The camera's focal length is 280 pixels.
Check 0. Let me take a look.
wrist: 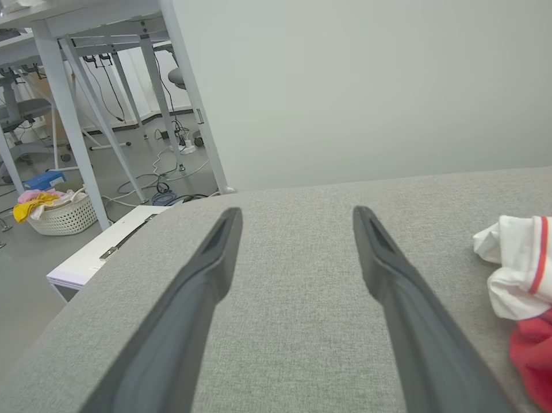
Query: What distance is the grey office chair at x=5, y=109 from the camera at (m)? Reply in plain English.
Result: It's 1.905 meters away.
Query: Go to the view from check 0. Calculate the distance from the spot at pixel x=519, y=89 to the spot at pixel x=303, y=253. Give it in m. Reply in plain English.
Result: That's roughly 0.574 meters.
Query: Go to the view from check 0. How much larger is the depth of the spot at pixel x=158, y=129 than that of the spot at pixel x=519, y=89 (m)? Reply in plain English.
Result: The spot at pixel x=158, y=129 is farther by 2.197 meters.
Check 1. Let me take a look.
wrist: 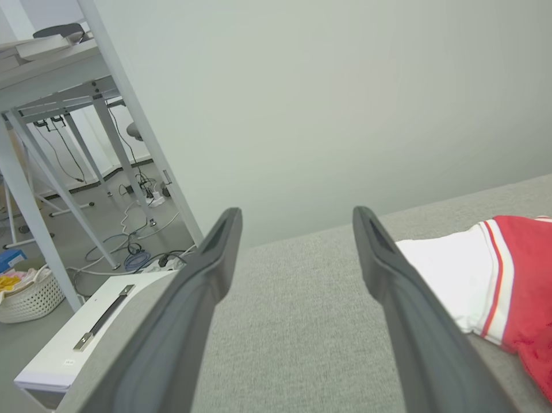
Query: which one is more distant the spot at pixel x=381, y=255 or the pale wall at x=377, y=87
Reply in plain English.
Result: The pale wall at x=377, y=87 is more distant.
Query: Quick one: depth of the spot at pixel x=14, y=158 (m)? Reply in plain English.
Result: Maybe 0.799 meters.
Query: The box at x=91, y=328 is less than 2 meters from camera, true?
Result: yes
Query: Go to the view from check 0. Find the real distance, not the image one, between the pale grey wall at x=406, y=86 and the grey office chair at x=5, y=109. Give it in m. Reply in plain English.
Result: Around 2.587 meters, point to point.
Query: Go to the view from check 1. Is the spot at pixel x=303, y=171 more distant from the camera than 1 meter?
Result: no
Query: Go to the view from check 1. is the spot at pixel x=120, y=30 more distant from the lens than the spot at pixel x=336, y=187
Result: no
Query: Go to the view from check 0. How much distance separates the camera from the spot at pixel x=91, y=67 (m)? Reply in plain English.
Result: The spot at pixel x=91, y=67 sits about 2.420 meters away.
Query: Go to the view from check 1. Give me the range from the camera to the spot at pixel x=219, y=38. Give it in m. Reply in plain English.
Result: The spot at pixel x=219, y=38 sits about 0.500 meters away.
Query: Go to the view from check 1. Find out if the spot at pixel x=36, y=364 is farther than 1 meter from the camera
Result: no
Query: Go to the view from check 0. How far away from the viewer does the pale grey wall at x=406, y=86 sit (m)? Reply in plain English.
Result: Depth: 0.552 meters.
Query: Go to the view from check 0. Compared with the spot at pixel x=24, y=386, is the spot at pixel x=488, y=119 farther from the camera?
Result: yes
